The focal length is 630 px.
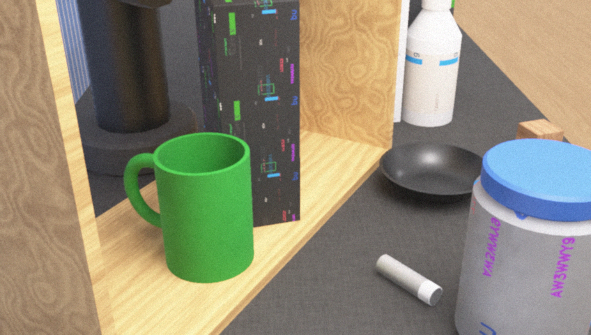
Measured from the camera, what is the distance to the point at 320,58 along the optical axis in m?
0.62

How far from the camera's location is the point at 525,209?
0.33 meters

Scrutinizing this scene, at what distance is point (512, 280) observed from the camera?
34.6 cm

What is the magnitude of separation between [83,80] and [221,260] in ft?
3.17

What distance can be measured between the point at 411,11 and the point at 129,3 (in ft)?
1.04

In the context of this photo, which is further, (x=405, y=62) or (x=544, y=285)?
(x=405, y=62)

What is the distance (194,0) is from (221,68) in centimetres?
10.5

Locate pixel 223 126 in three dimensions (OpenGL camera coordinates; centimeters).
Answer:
(-5.2, 2.9, -45.5)

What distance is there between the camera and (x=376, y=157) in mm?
611

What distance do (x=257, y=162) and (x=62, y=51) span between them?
0.24 metres

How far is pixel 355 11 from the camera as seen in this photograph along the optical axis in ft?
1.91

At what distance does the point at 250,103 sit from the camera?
453 mm

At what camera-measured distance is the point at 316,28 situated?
61.0cm

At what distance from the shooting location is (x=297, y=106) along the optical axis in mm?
464

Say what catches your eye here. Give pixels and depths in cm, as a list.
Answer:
- battery (409,280): 43.7 cm
- bottle (431,65): 66.2 cm
- mug (200,204): 41.1 cm
- box (256,93): 45.1 cm

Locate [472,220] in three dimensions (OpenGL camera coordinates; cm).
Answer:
(10.2, -3.0, -36.4)

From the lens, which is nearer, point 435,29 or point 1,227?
point 1,227
